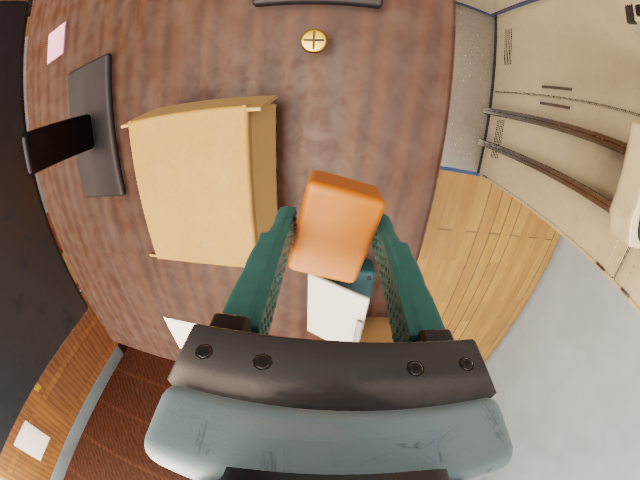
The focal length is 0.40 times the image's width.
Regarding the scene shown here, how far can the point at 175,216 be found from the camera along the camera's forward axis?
31.6 cm

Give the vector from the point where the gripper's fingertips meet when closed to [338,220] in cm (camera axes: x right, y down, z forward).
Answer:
(0.1, 0.2, -2.8)

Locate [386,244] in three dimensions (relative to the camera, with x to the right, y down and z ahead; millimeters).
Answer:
(34, 2, 128)

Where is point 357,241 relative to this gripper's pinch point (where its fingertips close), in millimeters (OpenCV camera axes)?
(12, 13, -22)

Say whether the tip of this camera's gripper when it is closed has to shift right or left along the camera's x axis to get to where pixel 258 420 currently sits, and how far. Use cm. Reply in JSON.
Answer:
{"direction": "left", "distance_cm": 2.1}

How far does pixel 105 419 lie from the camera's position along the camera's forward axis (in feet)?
4.022

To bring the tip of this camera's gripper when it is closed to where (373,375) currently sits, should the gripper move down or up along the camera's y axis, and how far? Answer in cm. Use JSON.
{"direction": "down", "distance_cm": 4.4}

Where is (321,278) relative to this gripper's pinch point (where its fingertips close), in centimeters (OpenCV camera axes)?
(-0.6, 7.9, 27.2)

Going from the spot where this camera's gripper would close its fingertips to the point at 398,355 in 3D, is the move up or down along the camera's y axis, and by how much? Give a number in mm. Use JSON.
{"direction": "down", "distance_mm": 42}

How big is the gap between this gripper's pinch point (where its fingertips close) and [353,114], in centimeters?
27.8

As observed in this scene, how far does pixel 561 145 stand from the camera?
0.453 metres

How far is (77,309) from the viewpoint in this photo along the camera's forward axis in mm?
354

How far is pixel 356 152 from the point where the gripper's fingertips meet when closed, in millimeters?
273

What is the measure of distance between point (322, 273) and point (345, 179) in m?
0.059

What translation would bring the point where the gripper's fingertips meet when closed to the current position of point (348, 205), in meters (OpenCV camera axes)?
(0.006, -0.006, -0.033)

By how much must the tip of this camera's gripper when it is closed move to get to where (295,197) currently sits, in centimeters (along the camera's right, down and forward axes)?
(-5.2, -6.3, 28.0)

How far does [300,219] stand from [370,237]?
4.1 cm

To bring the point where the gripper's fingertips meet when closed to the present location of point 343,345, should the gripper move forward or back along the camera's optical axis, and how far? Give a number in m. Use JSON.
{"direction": "back", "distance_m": 0.107}

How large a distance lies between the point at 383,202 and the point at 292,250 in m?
0.060

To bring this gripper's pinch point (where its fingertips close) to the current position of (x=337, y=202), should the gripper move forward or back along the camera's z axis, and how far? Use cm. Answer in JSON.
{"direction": "back", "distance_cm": 3.3}
